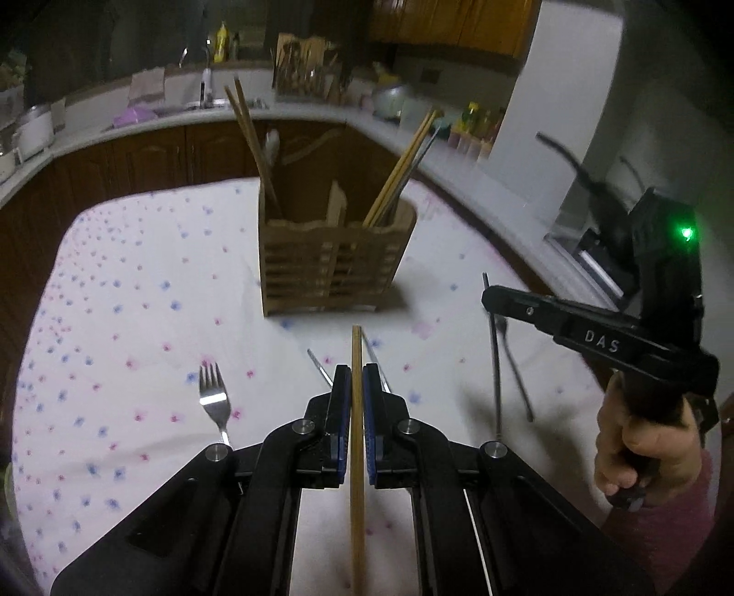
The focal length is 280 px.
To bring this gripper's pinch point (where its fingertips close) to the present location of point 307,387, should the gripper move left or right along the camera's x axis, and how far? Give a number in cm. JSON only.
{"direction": "left", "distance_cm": 4.2}

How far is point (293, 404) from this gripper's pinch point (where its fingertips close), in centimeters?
13.2

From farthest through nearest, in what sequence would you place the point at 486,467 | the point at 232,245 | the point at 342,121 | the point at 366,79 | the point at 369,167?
the point at 366,79 > the point at 342,121 > the point at 232,245 > the point at 369,167 > the point at 486,467

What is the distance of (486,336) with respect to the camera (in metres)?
0.348

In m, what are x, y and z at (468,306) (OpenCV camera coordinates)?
(0.165, 0.006, 0.384)

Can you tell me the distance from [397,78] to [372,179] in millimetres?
1581

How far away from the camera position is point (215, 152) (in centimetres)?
98.8

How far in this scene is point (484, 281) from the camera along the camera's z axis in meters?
0.429

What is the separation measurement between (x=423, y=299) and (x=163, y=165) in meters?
1.206

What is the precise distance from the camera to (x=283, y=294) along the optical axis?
0.286 m

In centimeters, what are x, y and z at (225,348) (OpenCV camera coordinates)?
(-12.7, 4.7, 26.0)

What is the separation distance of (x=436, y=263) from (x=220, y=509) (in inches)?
17.20

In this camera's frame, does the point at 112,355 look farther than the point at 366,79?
No

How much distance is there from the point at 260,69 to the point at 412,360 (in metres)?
1.711

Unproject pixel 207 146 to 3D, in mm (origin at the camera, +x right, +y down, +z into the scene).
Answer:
(-614, -656, 949)

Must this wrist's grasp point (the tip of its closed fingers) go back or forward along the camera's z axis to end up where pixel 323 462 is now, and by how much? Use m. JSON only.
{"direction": "back", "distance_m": 0.066}

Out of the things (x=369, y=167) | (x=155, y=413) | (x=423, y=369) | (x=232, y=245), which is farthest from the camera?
(x=232, y=245)

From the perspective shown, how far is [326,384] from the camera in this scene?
0.260 metres

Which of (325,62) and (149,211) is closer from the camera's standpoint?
(149,211)

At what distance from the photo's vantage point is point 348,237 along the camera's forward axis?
0.253 metres

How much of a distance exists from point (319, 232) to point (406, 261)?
0.216 m

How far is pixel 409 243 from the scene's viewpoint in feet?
1.522

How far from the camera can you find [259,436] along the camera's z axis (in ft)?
0.684

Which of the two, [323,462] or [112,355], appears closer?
[323,462]

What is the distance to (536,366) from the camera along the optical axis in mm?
325

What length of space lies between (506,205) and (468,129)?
0.668 m

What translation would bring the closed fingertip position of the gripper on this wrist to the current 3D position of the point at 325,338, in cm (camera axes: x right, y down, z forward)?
(-2.9, 0.4, 16.6)
